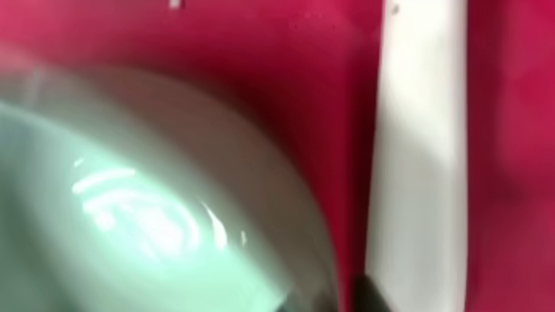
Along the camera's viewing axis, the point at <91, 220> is 12.8 cm out.
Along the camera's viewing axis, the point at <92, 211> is 12.7 cm out.
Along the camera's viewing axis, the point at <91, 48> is 11.7 cm out.
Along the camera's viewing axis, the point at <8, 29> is 12.2 cm out.
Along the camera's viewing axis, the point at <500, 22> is 8.5 cm out.
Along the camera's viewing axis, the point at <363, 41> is 9.5 cm out.
